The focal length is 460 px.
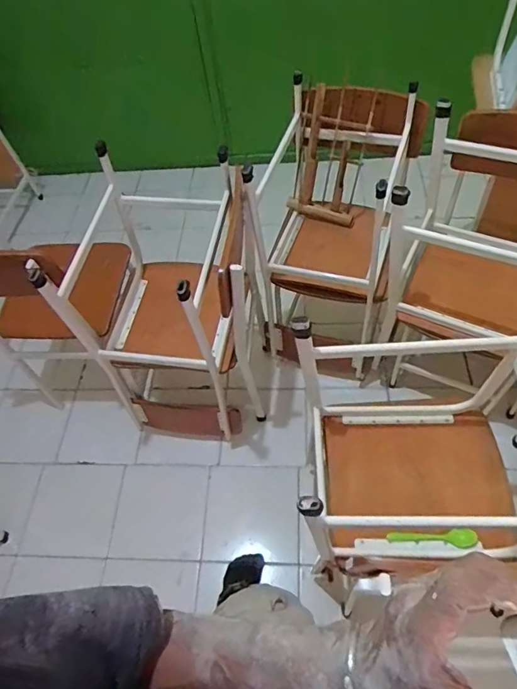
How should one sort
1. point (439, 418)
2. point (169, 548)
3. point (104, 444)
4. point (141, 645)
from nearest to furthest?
1. point (141, 645)
2. point (439, 418)
3. point (169, 548)
4. point (104, 444)

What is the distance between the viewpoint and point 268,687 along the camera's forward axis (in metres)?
0.339

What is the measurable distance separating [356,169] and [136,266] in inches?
30.43

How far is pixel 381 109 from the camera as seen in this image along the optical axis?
4.305 feet

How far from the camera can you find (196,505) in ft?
5.184

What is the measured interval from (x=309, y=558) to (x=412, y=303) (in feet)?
2.748

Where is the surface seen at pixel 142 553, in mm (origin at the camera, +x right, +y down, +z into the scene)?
(-390, 703, 1540)

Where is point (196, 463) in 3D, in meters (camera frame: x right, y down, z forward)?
(-0.224, 0.430, 1.654)

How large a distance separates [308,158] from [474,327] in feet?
2.380

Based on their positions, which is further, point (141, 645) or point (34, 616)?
point (141, 645)

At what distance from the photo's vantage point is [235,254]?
1.287 meters

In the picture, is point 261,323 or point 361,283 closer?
point 361,283

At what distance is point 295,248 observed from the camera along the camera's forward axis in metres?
1.521

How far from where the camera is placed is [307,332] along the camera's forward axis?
82.2 cm

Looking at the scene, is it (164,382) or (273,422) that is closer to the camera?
(273,422)

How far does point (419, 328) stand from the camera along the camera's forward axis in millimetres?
1337

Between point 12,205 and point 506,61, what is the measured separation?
7.688 feet

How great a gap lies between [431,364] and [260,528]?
829mm

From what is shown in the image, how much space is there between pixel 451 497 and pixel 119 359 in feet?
2.931

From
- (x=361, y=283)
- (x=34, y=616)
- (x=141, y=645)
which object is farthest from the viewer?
(x=361, y=283)

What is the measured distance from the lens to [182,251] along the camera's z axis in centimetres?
241.5

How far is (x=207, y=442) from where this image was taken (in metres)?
1.672

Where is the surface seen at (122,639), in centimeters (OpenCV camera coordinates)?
(-10.2, 22.3, 34.6)
